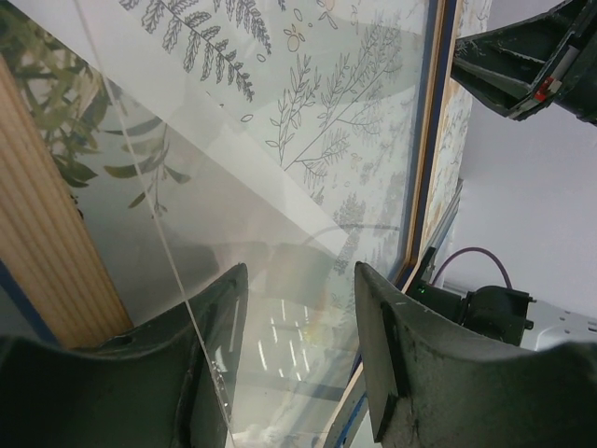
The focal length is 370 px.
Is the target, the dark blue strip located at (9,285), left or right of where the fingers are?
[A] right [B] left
B

